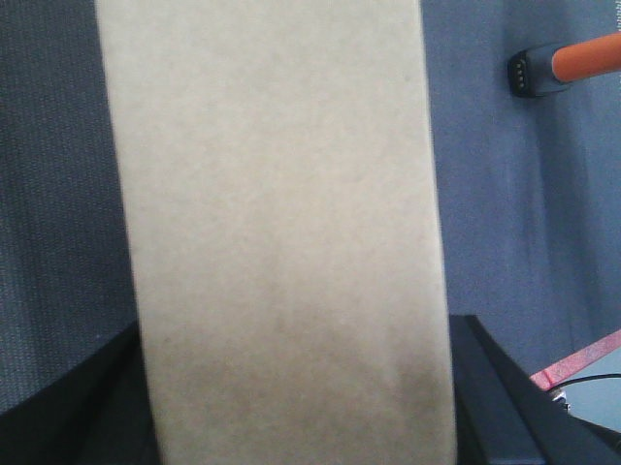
Looking at this photo, what's the depth of pixel (229, 178), in meters?
Answer:
It's 0.078 m away.
What's the 3D distance pixel (229, 178) to pixel (365, 338), in meters?
Answer:
roughly 0.034 m
distance pixel (63, 91) and pixel (211, 321)
[meters]
Answer:
Roughly 0.216 m.
How far away from the viewer does pixel (372, 61) sit, in meters?
Answer:
Roughly 0.078 m from the viewpoint.
Let me check the distance from pixel (372, 61) to pixel (357, 96). [meters]
Answer:
I get 0.006 m.
Give me the depth of pixel (357, 96). [meters]
Answer:
Estimated at 0.078 m.
